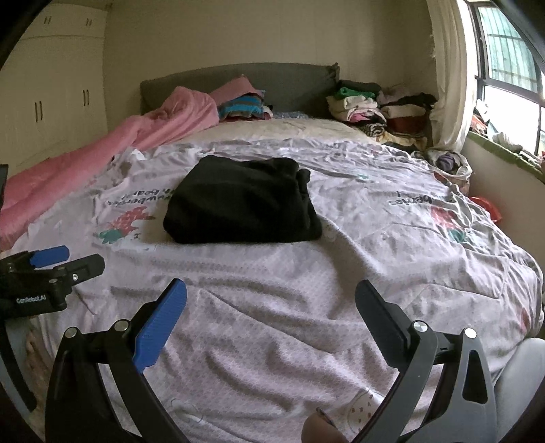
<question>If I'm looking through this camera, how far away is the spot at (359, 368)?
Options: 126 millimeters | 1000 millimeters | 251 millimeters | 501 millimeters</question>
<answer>126 millimeters</answer>
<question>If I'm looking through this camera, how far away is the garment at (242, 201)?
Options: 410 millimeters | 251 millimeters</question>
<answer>251 millimeters</answer>
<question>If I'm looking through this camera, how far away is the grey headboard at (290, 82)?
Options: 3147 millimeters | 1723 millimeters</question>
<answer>1723 millimeters</answer>
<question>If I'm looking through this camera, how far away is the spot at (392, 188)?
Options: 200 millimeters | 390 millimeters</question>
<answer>390 millimeters</answer>
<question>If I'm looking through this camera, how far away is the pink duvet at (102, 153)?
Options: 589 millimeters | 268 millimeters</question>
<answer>589 millimeters</answer>
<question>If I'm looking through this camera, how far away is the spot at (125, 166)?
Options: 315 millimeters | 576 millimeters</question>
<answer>576 millimeters</answer>
